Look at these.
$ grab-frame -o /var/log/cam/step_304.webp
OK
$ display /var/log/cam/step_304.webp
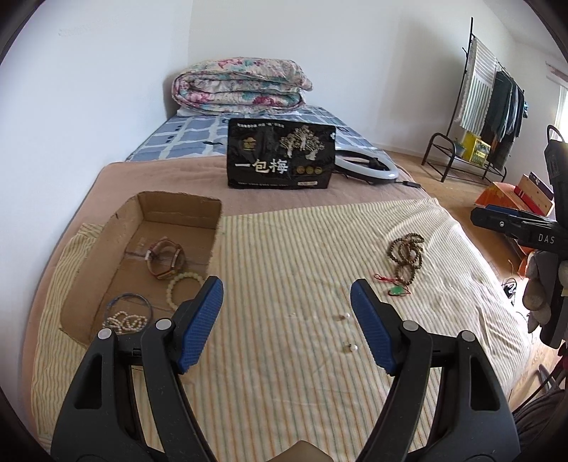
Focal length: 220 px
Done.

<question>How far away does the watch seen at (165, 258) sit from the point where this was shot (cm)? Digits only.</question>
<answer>29.1</answer>
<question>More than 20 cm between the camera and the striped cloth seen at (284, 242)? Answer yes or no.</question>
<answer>Yes</answer>
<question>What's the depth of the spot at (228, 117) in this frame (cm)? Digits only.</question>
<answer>98.6</answer>
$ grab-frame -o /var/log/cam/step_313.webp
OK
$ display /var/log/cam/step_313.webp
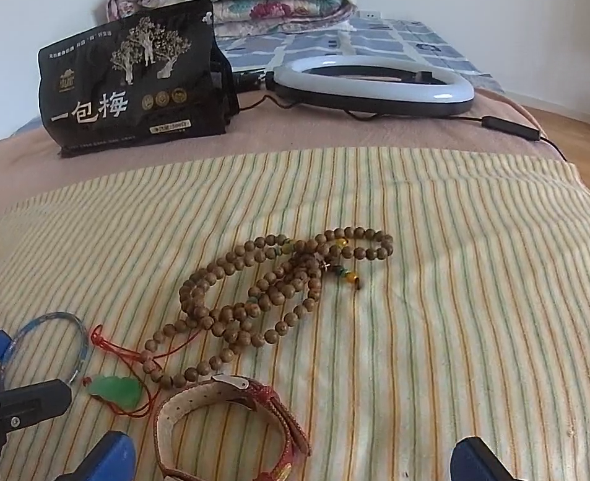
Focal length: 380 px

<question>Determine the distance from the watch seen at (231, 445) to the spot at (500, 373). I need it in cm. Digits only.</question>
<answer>12.8</answer>
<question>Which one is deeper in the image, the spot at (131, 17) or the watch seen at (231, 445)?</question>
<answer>spot at (131, 17)</answer>
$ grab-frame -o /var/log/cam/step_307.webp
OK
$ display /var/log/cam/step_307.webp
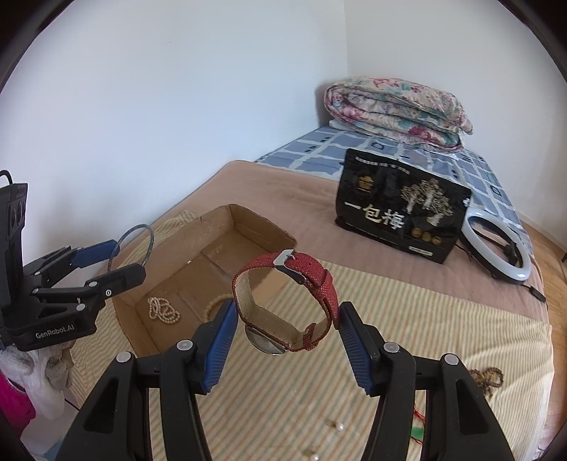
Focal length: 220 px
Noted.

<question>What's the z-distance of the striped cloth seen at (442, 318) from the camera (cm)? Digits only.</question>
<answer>25.2</answer>
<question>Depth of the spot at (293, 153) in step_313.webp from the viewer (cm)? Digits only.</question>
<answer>32.0</answer>
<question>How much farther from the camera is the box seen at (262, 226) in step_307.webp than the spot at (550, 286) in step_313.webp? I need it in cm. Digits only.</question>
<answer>15.8</answer>
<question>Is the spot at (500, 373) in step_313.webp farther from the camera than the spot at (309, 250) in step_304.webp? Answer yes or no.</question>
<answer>No</answer>
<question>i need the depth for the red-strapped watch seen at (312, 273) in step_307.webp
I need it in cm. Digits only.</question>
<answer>10.2</answer>
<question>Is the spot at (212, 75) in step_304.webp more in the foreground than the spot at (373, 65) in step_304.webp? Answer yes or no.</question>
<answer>Yes</answer>
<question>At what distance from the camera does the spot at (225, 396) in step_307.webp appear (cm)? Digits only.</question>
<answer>20.9</answer>
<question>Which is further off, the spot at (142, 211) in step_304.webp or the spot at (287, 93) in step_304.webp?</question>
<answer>spot at (287, 93) in step_304.webp</answer>
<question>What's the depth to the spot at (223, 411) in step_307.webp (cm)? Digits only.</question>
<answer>19.6</answer>
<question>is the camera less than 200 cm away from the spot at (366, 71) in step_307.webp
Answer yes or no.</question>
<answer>Yes</answer>
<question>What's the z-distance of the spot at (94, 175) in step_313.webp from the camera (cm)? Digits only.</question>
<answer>35.7</answer>
